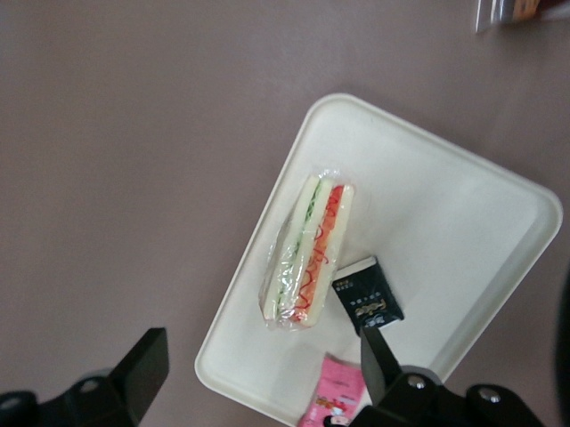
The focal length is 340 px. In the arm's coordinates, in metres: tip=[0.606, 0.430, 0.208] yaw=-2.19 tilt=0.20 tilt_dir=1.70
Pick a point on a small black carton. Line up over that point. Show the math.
Small black carton: at (367, 295)
Where the gripper would land: (305, 225)
Error right in the picture ≈ 0.060 m
Error up in the picture ≈ -0.079 m
Picture right, in the arm's axes = (cos(yaw), sin(yaw)) = (cos(-2.19), sin(-2.19)) = (-0.580, -0.814)
Picture up, in the arm's axes = (-sin(yaw), cos(yaw)) = (0.814, -0.580)
Move = error right × picture right + error up × picture up = 0.060 × (-0.580, -0.814) + (-0.079) × (0.814, -0.580) = (-0.099, -0.003) m
Target = tip + move = (0.606, 0.430) + (-0.099, -0.003) = (0.507, 0.427) m
Length of the move = √((-0.099)² + (-0.003)²) = 0.099 m
Lined up already (within 0.02 m)? 0.099 ≥ 0.02, so no
